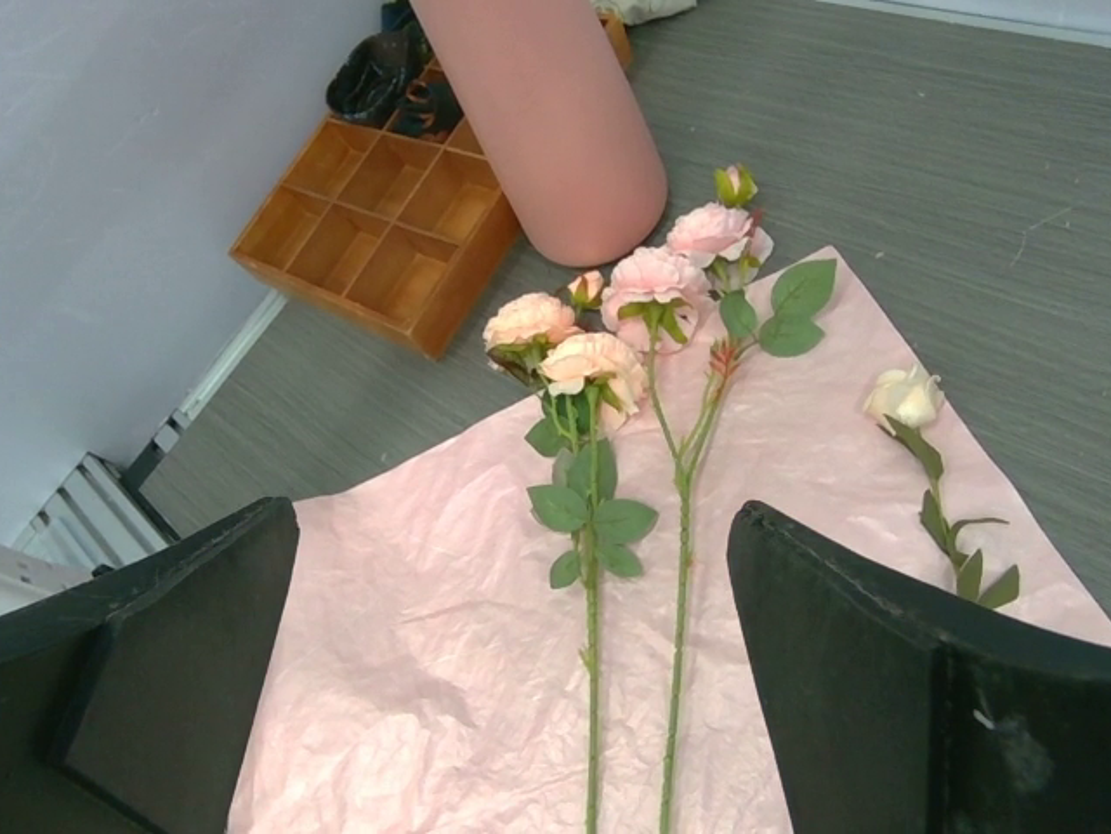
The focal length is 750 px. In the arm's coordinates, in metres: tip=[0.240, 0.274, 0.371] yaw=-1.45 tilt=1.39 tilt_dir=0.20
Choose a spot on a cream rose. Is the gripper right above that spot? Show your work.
Cream rose: pixel (592, 360)
Spot straight below the gripper: (742, 725)
Offset right in the image ≈ -0.062 m
Offset up in the image ≈ 0.235 m
Image right, in the arm's axes = (cos(yaw), sin(yaw)) = (cos(-1.45), sin(-1.45)) = (0.121, -0.993)
Image up, in the arm's axes = (-sin(yaw), cos(yaw)) = (0.993, 0.121)
Move = offset right × image right + offset up × image up = -0.062 × (0.121, -0.993) + 0.235 × (0.993, 0.121) = (0.226, 0.090) m
New position = tip + move = (0.240, 0.274) + (0.226, 0.090) = (0.466, 0.364) m
Distance to move = √(0.226² + 0.090²) = 0.243 m
Lined up (within 0.02 m)? 0.243 ≥ 0.02, so no
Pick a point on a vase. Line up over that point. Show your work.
Vase: pixel (542, 87)
Spot straight below the gripper: (742, 725)
Offset right in the image ≈ -0.046 m
Offset up in the image ≈ 0.350 m
Image right, in the arm's axes = (cos(yaw), sin(yaw)) = (cos(-1.45), sin(-1.45)) = (0.121, -0.993)
Image up, in the arm's axes = (-sin(yaw), cos(yaw)) = (0.993, 0.121)
Move = offset right × image right + offset up × image up = -0.046 × (0.121, -0.993) + 0.350 × (0.993, 0.121) = (0.342, 0.088) m
New position = tip + move = (0.240, 0.274) + (0.342, 0.088) = (0.582, 0.362) m
Distance to move = √(0.342² + 0.088²) = 0.353 m
Lined up before the move (within 0.02 m)? 0.353 ≥ 0.02, so no
